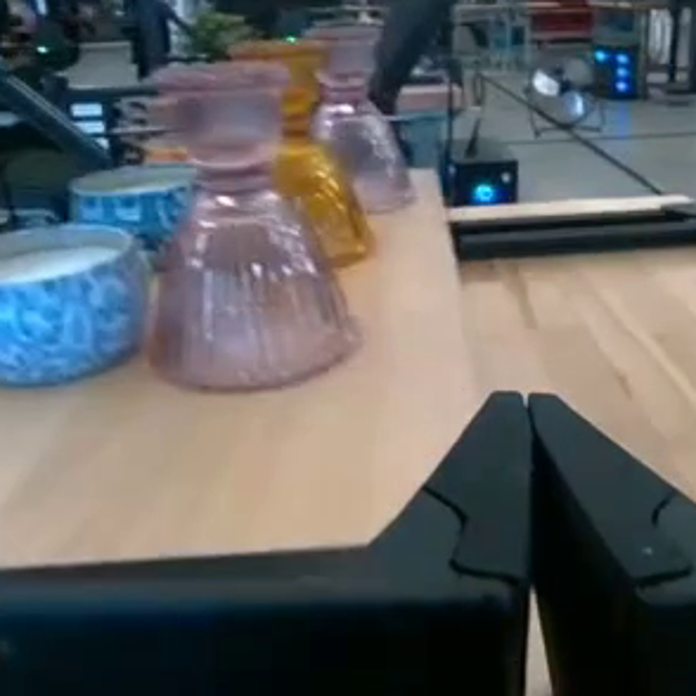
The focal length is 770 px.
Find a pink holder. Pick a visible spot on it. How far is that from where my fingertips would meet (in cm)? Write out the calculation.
Where the fingertips would meet: at (532, 427), depth ≈ 10.9 cm
Pink holder: at (237, 230), depth ≈ 23.4 cm
Forward = object depth - fingertip depth = 23.4 - 10.9 = 12.5 cm
Right of the fingertips ≈ -7.7 cm
Down from the fingertips ≈ -3.9 cm
Total distance = √(forward² + right² + down²) = √(12.5² + (-7.7)² + (-3.9)²) = 15.2 cm
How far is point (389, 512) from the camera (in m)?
0.17
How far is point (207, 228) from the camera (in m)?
0.23
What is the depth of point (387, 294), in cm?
29.4
